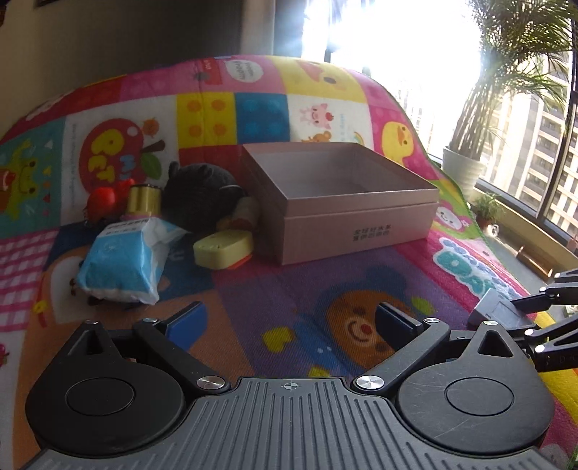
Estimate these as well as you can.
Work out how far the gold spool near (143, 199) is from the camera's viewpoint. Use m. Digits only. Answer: 0.259
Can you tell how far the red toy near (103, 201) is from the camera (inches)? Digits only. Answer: 10.6
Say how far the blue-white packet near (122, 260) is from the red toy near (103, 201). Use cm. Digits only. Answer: 14.8
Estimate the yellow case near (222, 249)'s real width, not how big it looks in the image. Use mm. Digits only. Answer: 56
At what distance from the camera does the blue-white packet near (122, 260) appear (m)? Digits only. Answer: 0.178
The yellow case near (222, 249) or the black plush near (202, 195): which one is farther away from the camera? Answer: black plush
